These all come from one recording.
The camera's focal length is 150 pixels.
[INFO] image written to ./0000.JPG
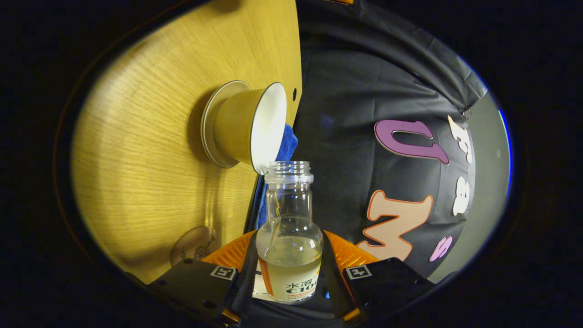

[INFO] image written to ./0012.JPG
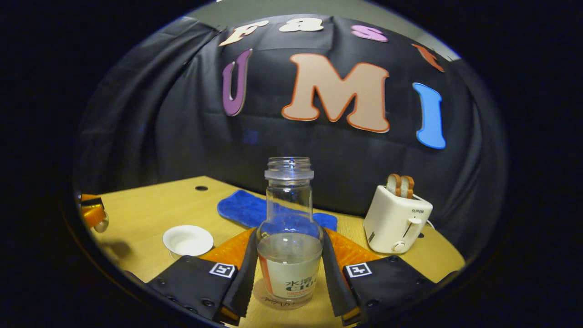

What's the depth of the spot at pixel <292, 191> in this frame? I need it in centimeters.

10.3cm

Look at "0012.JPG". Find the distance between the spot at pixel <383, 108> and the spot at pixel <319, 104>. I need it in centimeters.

22.3cm

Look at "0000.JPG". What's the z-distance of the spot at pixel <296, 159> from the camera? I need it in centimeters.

54.9cm

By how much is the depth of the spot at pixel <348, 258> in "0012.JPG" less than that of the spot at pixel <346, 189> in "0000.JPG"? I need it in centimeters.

40.1cm

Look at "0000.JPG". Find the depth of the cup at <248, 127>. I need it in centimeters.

10.7cm

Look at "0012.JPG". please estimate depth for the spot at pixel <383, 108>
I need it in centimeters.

38.7cm

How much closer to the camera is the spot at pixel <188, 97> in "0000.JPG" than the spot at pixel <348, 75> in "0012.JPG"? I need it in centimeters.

29.5cm

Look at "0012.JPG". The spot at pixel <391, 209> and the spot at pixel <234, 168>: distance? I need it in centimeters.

58.8cm

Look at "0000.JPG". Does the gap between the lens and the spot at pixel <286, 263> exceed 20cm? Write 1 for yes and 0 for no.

0

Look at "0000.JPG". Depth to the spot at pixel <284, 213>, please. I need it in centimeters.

10.6cm

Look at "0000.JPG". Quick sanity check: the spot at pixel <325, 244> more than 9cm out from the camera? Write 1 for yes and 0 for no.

1

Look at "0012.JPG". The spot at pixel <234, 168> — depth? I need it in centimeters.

59.7cm

